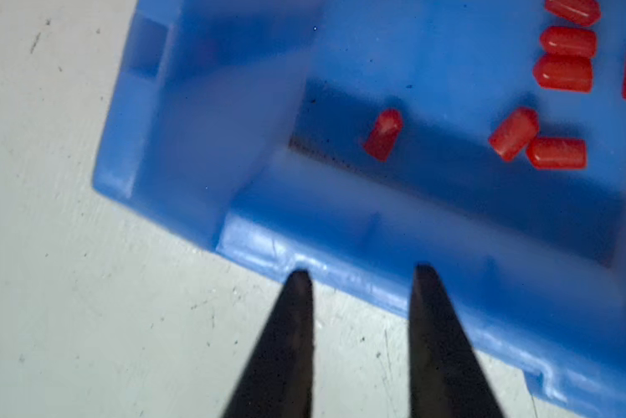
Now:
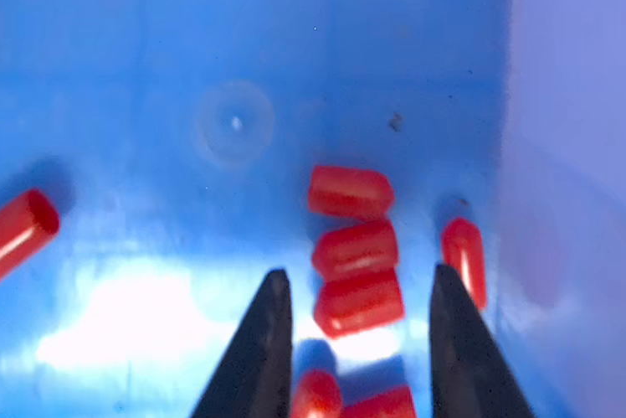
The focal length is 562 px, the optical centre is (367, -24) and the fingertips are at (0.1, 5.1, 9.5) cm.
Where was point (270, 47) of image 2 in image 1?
out of view
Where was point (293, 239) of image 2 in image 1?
[531, 24]
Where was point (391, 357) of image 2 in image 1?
[577, 114]
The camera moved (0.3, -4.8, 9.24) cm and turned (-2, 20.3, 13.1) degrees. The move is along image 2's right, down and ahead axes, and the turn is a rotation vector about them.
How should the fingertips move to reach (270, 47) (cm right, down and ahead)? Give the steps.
Same point in image 1: out of view, so can't triangulate
Depth ≈ 12.4 cm
Right of the camera = (x − centre x) × depth ÷ focal length = (270 − 367) × 12.4 ÷ 562 = -2.1 cm
Down from the camera = (y − centre y) × depth ÷ focal length = (47 − (-24)) × 12.4 ÷ 562 = 1.6 cm
Offset = (right, down, depth) − fingertips = (-2.1, 1.6, 12.4) − (0.1, 5.1, 9.5) = (-2.2, -3.5, 2.9) cm
Between the fingers? no
